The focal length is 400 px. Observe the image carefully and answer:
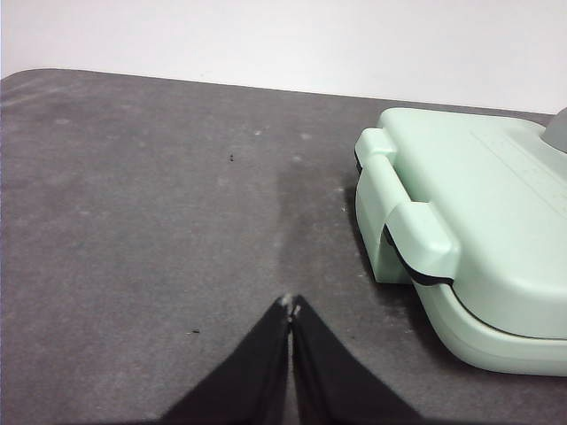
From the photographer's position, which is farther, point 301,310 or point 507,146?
point 507,146

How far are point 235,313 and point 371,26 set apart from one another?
0.559 m

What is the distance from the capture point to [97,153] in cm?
43.2

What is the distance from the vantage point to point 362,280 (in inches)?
12.10

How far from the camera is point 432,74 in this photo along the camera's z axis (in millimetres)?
700

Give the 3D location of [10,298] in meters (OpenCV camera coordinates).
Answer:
(-0.179, 0.055, 0.259)

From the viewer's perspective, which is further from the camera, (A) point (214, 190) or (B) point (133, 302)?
(A) point (214, 190)

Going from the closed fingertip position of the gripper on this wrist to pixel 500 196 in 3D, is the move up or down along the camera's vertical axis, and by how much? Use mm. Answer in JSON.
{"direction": "up", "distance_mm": 40}

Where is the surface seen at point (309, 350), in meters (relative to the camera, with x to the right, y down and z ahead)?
(0.004, 0.030, 0.087)

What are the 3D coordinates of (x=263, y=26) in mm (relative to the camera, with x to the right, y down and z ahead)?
(-42, -298, 643)

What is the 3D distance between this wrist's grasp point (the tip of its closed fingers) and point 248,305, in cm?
15.8

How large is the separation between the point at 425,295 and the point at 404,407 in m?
0.194

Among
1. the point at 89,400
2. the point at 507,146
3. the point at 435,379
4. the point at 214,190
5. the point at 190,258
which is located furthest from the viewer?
the point at 214,190

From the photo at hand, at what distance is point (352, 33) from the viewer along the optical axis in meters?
0.657

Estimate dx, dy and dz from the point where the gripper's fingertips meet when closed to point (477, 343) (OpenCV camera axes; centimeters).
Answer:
(9.8, 4.0, 9.1)

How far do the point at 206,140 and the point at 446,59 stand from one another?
0.450 m

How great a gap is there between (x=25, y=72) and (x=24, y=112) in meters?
0.188

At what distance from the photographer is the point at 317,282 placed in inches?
11.84

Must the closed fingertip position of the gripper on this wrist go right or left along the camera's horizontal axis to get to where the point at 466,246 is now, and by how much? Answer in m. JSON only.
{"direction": "right", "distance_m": 0.095}

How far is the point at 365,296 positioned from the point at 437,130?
15.9 cm

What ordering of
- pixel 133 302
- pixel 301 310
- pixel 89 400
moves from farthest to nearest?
pixel 133 302
pixel 89 400
pixel 301 310

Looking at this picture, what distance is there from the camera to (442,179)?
271 millimetres

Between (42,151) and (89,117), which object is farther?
(89,117)

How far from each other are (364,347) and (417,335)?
40 mm

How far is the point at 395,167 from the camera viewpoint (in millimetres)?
320

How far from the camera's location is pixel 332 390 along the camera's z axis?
73 millimetres

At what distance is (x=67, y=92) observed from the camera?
0.576m
